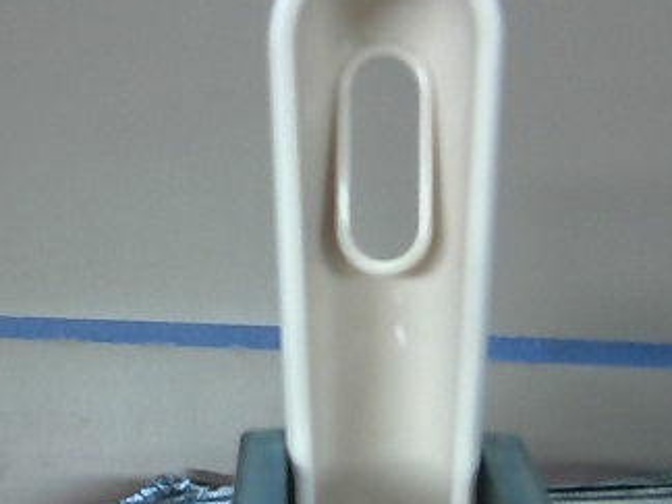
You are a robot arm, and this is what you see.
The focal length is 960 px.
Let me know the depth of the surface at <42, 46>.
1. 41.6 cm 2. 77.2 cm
1
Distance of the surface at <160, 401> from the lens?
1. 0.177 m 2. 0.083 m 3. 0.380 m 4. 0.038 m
3
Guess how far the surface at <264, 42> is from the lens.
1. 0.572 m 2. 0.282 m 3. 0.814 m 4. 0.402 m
4
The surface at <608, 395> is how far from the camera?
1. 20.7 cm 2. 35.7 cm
2
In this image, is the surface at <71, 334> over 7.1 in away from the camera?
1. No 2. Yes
2
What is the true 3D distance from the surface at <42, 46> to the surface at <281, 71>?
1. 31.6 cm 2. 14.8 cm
1
